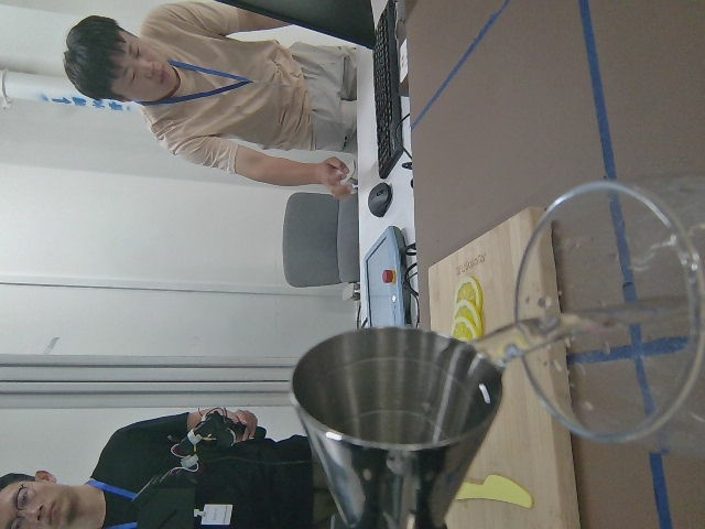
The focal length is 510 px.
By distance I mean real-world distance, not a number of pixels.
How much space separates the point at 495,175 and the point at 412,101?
319 millimetres

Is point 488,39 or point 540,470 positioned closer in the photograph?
point 540,470

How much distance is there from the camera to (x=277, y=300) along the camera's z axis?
2.640 m

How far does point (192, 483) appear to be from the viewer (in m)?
1.172

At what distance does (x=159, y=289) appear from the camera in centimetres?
253.8

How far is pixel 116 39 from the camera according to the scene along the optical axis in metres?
1.280

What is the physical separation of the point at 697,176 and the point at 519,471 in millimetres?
287

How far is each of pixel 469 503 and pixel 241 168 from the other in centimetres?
121.2

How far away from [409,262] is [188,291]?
1762 millimetres

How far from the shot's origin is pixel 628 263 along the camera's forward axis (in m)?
0.372

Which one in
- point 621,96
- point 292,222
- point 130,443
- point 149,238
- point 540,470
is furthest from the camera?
point 149,238

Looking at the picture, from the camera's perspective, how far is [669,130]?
1.123ft

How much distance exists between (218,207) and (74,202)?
70.4 cm

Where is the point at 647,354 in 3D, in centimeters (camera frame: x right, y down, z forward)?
(20.2, 6.0, 35.1)

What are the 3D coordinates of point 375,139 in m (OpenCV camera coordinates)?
(0.060, -0.346, 1.384)

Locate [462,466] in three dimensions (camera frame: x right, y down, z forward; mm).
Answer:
(39, 71, 182)

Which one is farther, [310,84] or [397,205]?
[310,84]

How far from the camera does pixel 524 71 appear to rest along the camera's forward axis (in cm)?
51.5

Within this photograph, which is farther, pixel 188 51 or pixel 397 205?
pixel 188 51

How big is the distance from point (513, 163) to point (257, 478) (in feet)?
4.361

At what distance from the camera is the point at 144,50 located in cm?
134.2

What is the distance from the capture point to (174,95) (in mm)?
1444

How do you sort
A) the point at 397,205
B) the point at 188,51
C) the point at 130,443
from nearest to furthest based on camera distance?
the point at 397,205
the point at 188,51
the point at 130,443
